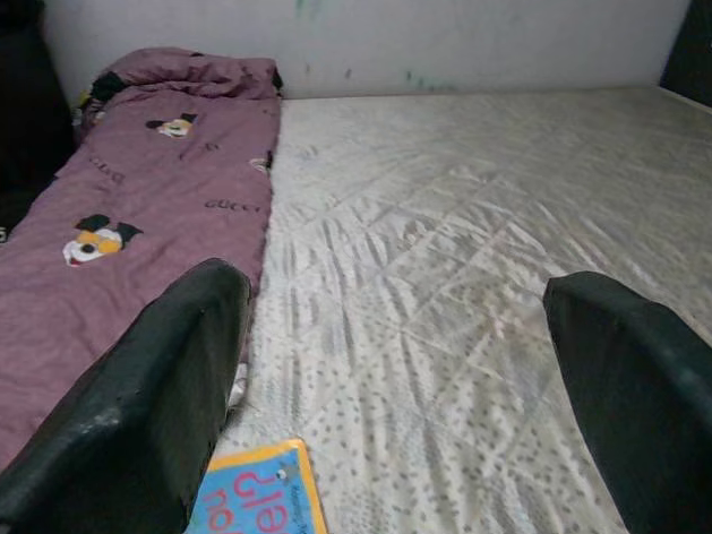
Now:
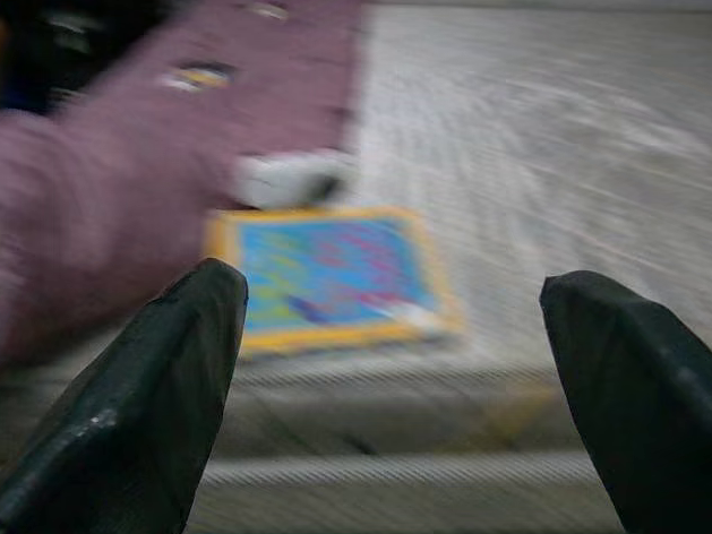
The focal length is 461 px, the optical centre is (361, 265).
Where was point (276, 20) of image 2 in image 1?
[184, 142]
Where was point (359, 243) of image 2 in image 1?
[245, 492]
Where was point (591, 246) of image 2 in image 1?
[469, 456]
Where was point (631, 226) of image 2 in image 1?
[508, 421]
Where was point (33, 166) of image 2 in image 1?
out of view
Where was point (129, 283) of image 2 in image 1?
out of view
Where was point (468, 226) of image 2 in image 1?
[356, 442]
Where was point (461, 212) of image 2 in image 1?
[351, 420]
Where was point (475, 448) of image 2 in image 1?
out of view
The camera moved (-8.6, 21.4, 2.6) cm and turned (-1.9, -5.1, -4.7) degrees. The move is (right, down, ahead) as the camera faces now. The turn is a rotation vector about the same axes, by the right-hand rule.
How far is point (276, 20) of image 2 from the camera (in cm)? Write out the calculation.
In image 1: (184, 142)
Lens distortion: small
With the camera's turn undone = (184, 142) rotated by (1.9, 5.1, 4.7) degrees = (239, 117)
Shift in y = 117 − 20 = 97 px
Pixels from centre = 117 − 265 = -148 px
Depth = (focal length × move down − pixels from centre × move ahead) ÷ shift = (461 × 21.4 − (-148) × 2.6) ÷ 97 = (9865.4 − (-384.8)) ÷ 97 = 10250.2 ÷ 97 = 105.7 cm
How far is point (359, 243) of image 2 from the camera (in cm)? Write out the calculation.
In image 1: (245, 492)
Lens distortion: small
With the camera's turn undone = (245, 492) rotated by (1.9, 5.1, 4.7) degrees = (272, 461)
Shift in y = 461 − 243 = 218 px
Pixels from centre = 461 − 265 = 196 px
Depth = (focal length × move down − pixels from centre × move ahead) ÷ shift = (461 × 21.4 − 196 × 2.6) ÷ 218 = (9865.4 − 509.6) ÷ 218 = 9355.8 ÷ 218 = 42.9 cm
